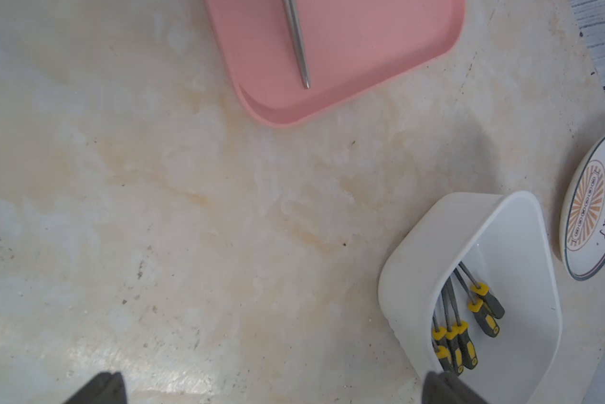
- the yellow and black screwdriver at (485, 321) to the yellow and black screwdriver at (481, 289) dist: 1.5 inches
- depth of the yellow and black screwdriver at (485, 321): 14.3 inches
